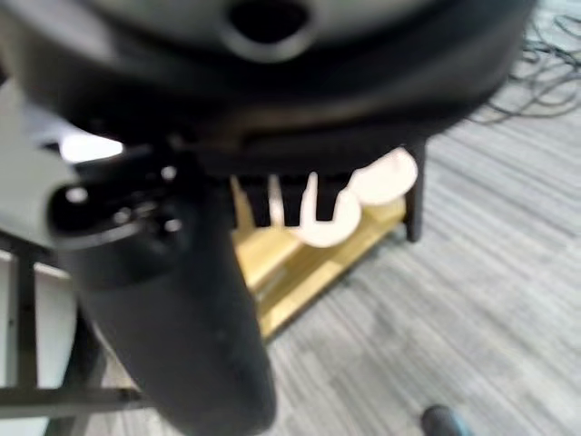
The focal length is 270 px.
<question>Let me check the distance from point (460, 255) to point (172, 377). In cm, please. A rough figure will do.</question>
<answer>roughly 56 cm</answer>
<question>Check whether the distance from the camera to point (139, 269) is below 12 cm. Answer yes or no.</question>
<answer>Yes.</answer>
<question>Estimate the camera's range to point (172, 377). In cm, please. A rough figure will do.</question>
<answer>8 cm or so.</answer>
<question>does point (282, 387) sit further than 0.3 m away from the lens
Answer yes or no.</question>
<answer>Yes.</answer>
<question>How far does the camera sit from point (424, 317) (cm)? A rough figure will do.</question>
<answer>49 cm from the camera.</answer>
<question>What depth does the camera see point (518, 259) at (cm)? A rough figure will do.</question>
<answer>Roughly 47 cm from the viewpoint.</answer>
